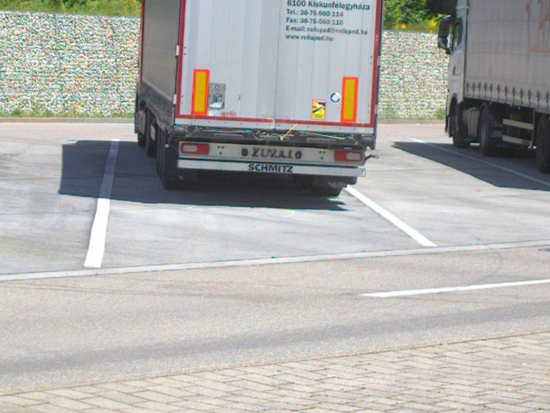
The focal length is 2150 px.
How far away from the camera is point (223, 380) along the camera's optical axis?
10374mm

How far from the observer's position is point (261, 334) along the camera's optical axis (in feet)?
44.4

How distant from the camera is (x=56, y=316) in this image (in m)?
14.6

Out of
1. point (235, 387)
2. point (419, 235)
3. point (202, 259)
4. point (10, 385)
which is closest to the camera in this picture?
point (235, 387)

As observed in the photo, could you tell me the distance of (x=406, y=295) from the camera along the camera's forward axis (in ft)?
54.8

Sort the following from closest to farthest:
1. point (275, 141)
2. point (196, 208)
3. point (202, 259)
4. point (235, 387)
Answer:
1. point (235, 387)
2. point (202, 259)
3. point (196, 208)
4. point (275, 141)

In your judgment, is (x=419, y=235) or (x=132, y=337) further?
(x=419, y=235)

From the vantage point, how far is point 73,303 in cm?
1557

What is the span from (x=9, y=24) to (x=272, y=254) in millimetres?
32818

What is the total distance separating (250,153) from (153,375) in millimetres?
15626

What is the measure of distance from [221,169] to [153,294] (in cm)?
1322

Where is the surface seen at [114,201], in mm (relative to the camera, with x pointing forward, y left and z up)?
(26314, 1964, 55)

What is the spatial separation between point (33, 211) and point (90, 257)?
4.84m

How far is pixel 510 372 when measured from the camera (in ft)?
36.0

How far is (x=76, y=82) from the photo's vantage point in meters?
54.1

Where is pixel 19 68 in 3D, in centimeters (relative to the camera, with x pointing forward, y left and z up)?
(5281, 630, 339)

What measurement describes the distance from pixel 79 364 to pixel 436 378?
7.04ft

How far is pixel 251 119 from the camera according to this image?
26658mm

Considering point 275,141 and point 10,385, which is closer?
point 10,385

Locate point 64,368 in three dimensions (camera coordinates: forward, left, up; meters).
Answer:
(11.63, 1.14, -0.87)

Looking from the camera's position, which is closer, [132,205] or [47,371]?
[47,371]

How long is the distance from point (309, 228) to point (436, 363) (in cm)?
1276

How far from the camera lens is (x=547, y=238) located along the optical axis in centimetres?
2433
